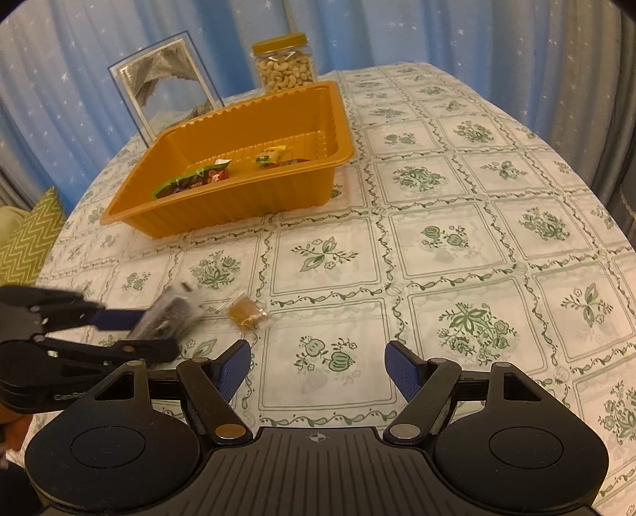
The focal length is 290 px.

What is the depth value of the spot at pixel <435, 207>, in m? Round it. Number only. 0.24
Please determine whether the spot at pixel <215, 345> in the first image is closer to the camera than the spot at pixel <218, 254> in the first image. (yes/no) yes
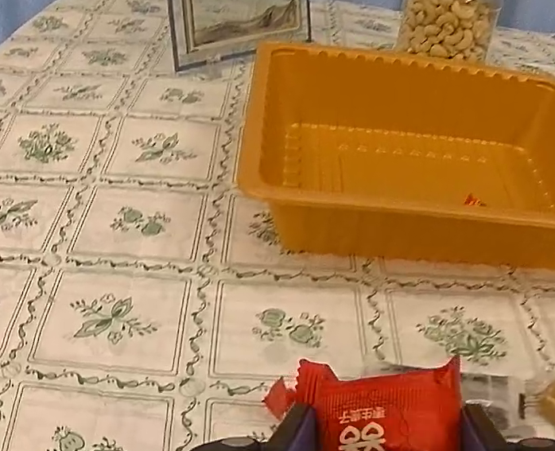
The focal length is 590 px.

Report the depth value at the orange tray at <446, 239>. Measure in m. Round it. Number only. 0.35
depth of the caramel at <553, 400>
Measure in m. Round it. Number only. 0.28
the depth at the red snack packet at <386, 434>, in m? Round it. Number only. 0.13
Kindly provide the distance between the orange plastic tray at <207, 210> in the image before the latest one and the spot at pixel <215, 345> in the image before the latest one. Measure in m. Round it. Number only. 0.13
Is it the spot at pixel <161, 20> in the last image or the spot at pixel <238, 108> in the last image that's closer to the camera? spot at pixel <238, 108> in the last image
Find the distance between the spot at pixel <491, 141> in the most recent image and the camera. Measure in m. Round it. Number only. 0.50
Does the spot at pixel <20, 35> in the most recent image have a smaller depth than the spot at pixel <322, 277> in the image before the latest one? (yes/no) no
